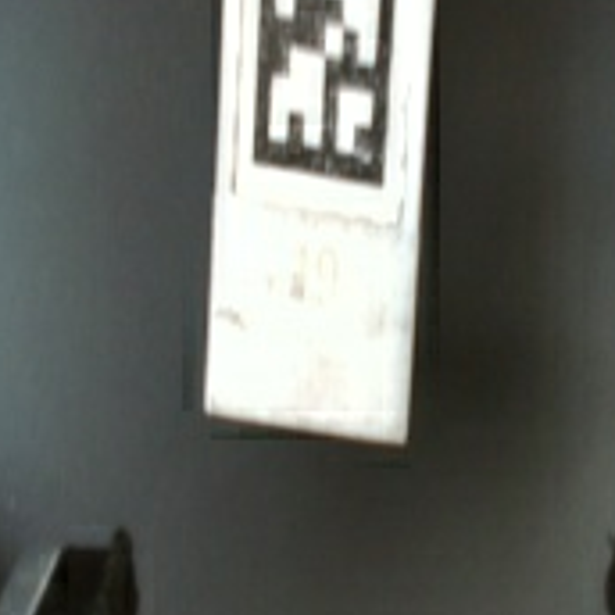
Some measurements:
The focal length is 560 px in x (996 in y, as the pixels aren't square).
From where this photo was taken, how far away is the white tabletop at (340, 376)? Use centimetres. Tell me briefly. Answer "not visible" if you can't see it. not visible
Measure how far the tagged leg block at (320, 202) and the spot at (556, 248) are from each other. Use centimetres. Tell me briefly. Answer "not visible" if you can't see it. ~5.9 centimeters
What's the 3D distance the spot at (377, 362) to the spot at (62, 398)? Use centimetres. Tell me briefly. Straight line: 6.6 centimeters.
